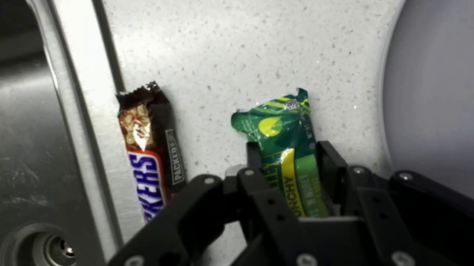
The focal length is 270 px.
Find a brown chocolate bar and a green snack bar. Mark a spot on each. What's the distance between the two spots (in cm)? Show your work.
Brown chocolate bar: at (145, 115), depth ≈ 16.8 cm
Green snack bar: at (275, 123), depth ≈ 16.5 cm
Offset across the image ≈ 8.0 cm
Depth offset = 16.8 - 16.5 = 0.3 cm
Distance = sqrt(offset across the image^2 + depth offset^2) = sqrt(8.0^2 + 0.3^2) = 8.0 cm
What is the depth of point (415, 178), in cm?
11.9
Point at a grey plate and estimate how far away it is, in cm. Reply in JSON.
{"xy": [428, 89], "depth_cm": 17.6}
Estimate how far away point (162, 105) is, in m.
0.18
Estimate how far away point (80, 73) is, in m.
0.19
